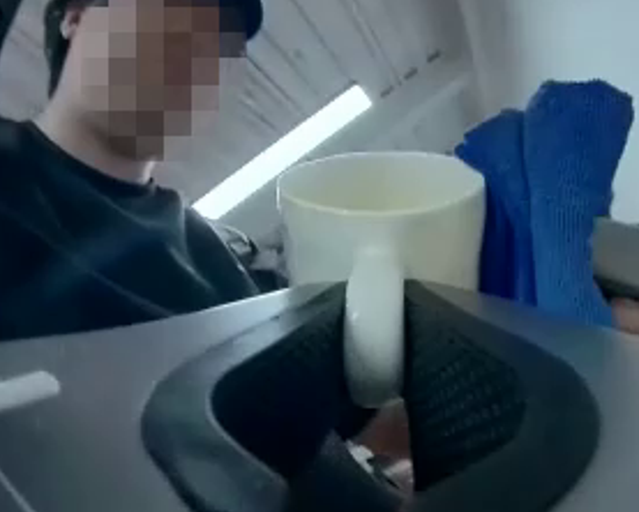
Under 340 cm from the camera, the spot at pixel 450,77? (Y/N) Y.
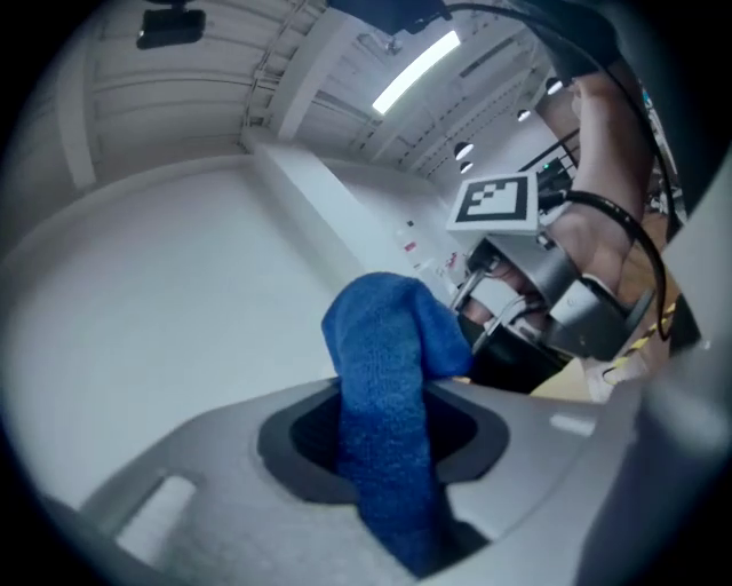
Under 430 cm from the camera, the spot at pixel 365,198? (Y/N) Y.
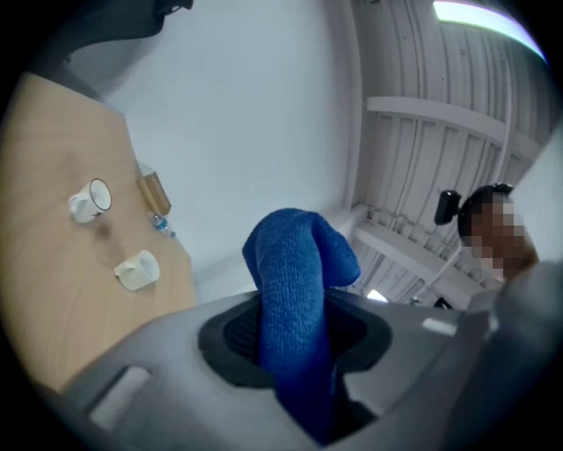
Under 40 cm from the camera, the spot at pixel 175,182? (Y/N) N.
